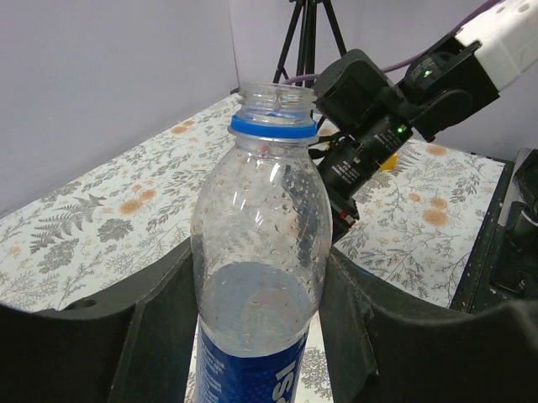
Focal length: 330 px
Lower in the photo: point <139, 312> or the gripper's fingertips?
point <139, 312>

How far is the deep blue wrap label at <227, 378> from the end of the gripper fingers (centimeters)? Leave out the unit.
6

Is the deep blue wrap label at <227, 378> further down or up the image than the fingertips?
down

